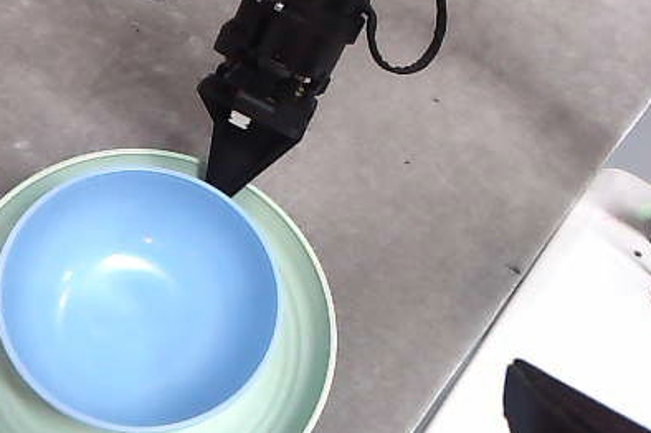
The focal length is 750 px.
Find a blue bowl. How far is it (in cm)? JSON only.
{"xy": [139, 298], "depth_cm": 43.2}
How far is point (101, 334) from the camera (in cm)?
41.4
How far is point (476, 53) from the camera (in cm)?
65.0
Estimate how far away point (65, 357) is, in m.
0.399
